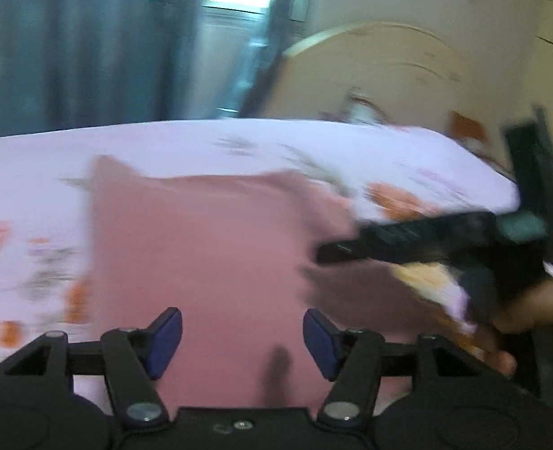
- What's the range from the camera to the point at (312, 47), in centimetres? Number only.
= 131.7
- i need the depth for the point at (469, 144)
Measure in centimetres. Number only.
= 183.2
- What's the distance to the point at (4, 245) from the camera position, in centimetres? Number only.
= 23.0
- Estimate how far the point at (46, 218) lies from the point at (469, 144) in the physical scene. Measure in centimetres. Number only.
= 219.7
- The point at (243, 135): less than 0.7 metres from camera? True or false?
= True
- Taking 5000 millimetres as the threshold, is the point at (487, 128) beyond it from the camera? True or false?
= False
